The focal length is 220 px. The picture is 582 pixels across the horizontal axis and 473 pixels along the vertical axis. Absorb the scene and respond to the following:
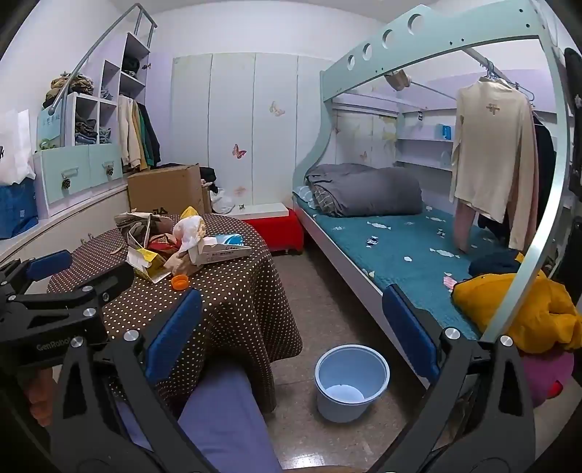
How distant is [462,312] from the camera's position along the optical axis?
20.72 inches

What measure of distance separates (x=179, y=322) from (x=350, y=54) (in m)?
1.699

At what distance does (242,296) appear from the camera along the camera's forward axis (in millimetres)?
339

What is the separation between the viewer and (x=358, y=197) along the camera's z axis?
1496 millimetres

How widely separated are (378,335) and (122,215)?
118.7 cm

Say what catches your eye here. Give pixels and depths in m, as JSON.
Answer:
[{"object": "pale blue bucket", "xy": [351, 382], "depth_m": 0.717}, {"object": "red stool", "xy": [276, 229], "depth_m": 1.774}]

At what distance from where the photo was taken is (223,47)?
59.57 inches

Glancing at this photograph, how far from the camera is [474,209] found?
73.9 cm

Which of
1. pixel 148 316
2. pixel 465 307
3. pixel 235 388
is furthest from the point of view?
pixel 465 307

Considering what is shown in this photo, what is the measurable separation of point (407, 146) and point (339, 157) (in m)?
0.757

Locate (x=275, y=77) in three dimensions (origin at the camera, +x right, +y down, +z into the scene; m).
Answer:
(-0.152, -1.315, 1.701)

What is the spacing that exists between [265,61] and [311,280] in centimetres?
190.6

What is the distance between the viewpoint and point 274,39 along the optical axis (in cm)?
157.7

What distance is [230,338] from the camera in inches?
13.44

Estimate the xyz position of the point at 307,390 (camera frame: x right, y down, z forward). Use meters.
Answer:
(0.060, 0.682, 0.735)

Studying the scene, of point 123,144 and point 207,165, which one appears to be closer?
point 123,144

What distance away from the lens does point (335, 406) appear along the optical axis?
1.676 feet

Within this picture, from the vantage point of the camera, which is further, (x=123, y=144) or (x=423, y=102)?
(x=423, y=102)
